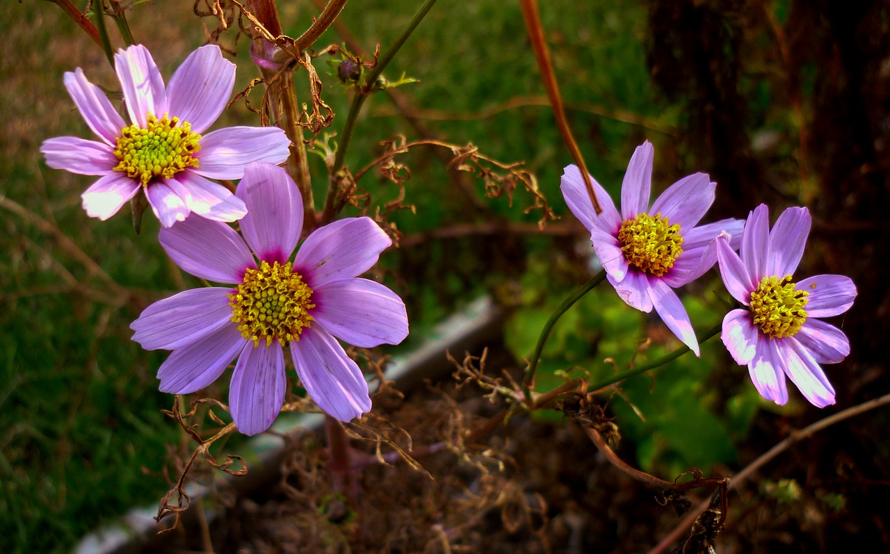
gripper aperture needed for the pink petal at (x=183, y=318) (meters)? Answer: 0.013 m.
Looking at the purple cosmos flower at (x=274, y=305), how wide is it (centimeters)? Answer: 6.8 cm.
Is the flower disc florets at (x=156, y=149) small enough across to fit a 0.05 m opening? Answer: Yes.
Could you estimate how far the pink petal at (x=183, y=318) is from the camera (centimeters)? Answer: 25.1 cm.
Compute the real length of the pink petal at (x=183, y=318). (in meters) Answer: 0.026 m.
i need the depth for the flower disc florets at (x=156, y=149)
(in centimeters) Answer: 23.7 cm.
